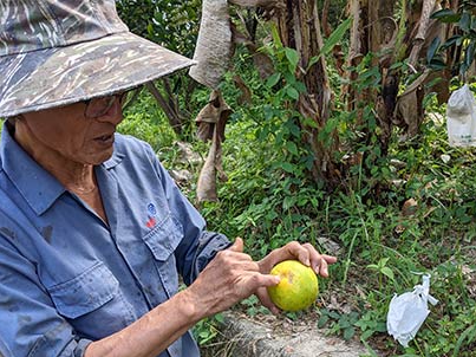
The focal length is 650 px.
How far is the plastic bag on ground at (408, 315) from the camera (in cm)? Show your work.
Edge pixels: (430, 275), (390, 335)
True size ≈ 27.6 cm
Size in the image = √((430 - 390)² + (335 - 275)²) = 72 px
Distance from the camera = focal length · true size / size in the image = 650 · 27.6 / 72 = 249.2 cm
